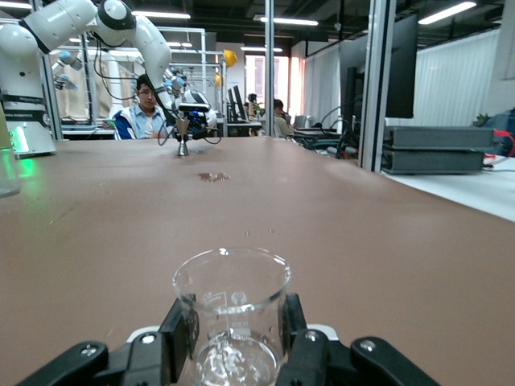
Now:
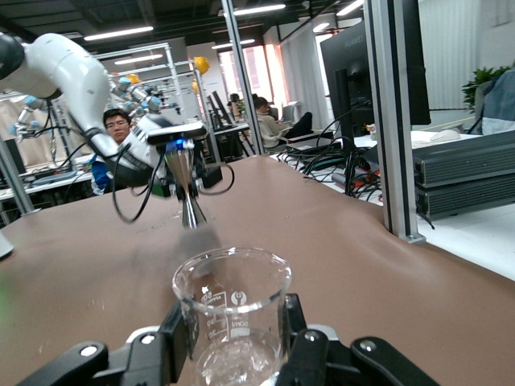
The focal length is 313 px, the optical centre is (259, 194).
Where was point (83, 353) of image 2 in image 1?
on the gripper
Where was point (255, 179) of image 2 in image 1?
[263, 146]
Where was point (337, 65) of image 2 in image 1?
[350, 64]
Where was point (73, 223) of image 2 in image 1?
[103, 148]
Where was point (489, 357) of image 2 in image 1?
[397, 206]
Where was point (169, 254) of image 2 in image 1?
[190, 165]
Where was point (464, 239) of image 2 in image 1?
[412, 182]
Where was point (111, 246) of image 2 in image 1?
[141, 158]
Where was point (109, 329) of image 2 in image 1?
[148, 183]
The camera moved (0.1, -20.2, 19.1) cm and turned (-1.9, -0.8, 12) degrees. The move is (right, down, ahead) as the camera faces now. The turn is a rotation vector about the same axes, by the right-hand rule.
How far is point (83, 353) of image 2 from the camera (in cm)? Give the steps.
Match in image 1: it moves with the camera, so can't triangulate
Estimated depth ≈ 10.3 cm
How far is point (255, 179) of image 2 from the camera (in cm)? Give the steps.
Match in image 1: (263, 146)
Lens distortion: small
Corrected for the turn = (263, 146) rotated by (1.9, 0.8, -12) degrees = (256, 135)
Shift in y = 135 - 179 = -44 px
Pixels from centre = 135 - 194 = -59 px
Depth = (focal length * move down - pixels from centre * move ahead) / shift = (313 * (-20.2) - (-59) * 19.1) / (-44) = (-6322.6 - (-1126.9)) / (-44) = -5195.7 / (-44) = 118.1 cm
